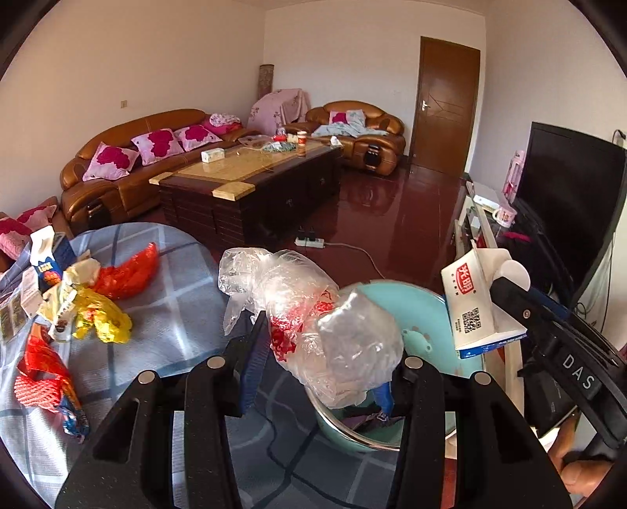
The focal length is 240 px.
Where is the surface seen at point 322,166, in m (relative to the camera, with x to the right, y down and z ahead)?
(0.061, -0.642, 1.630)

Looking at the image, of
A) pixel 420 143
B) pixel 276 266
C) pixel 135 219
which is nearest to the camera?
pixel 276 266

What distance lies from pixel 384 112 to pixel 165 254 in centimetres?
331.7

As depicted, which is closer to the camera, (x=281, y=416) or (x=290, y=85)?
(x=281, y=416)

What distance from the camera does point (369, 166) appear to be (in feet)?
8.149

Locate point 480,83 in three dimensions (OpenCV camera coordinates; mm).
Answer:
(2364, -2479, 2112)

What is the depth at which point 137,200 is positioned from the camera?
5.043ft

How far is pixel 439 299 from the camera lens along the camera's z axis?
29.3 centimetres

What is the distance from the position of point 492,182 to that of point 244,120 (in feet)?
11.765

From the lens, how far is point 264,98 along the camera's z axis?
312.5 centimetres

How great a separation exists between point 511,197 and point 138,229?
1.655m

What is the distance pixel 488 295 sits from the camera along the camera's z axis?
134 millimetres

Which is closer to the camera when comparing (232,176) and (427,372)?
(427,372)

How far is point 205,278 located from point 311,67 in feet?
13.477

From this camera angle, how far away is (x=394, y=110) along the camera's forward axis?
115.09 inches

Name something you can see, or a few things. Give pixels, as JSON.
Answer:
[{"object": "crumpled clear plastic bag", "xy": [314, 309]}]

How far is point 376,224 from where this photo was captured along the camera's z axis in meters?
1.677

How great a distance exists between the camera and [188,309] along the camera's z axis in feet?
0.799
